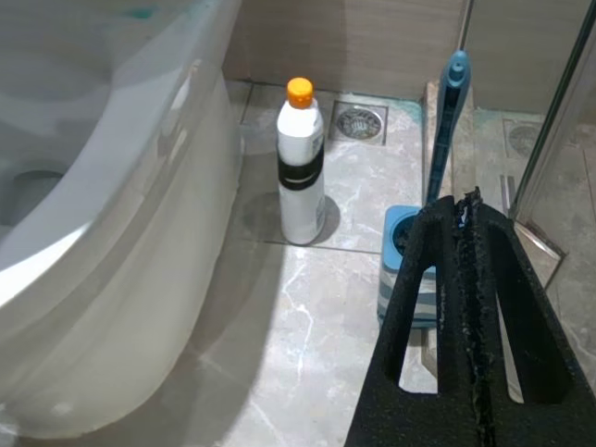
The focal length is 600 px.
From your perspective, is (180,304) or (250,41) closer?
(180,304)

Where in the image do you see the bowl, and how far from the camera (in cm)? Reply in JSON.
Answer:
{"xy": [83, 218], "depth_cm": 46.6}

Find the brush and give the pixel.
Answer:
(451, 121)

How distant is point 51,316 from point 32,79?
1.045ft

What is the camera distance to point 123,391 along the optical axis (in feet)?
2.37

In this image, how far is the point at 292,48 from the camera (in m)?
1.06

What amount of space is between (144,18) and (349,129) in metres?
0.52

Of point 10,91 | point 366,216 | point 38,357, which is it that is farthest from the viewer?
point 366,216

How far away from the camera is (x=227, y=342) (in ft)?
2.72

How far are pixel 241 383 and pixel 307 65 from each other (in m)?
0.58

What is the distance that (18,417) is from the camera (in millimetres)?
696

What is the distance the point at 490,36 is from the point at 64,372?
2.518 feet

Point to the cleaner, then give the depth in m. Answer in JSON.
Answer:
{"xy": [299, 159], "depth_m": 0.786}

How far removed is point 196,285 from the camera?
2.748ft

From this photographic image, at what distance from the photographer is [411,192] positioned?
98.2 cm

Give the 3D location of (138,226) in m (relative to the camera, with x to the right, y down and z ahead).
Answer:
(-0.133, 0.003, 0.543)

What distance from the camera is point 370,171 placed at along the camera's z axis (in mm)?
1008

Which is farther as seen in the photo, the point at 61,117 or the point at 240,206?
the point at 240,206

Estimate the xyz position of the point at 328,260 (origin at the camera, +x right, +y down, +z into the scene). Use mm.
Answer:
(48, 56, 904)

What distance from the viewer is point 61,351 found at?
1.813 ft
